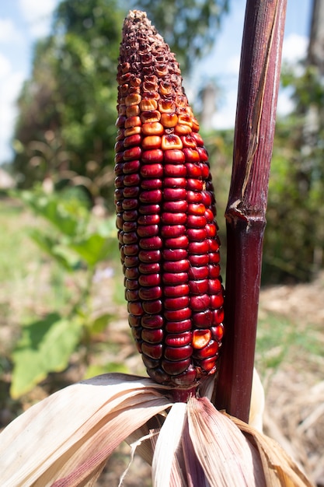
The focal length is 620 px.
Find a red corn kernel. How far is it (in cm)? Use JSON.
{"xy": [175, 366], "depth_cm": 26.6}
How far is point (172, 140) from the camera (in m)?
0.26
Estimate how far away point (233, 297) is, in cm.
26.4
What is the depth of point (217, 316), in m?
0.27
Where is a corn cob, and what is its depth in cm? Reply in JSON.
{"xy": [165, 213], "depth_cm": 25.9}
